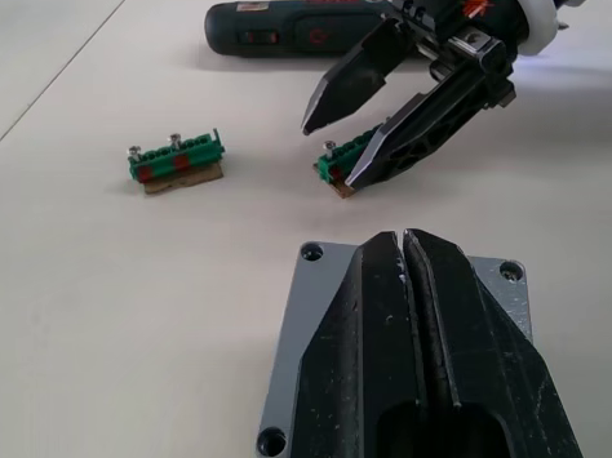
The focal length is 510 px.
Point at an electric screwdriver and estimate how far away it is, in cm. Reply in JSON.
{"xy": [298, 23], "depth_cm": 31.4}
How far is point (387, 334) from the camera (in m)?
0.07
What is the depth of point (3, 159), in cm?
28.8
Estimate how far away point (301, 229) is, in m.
0.25
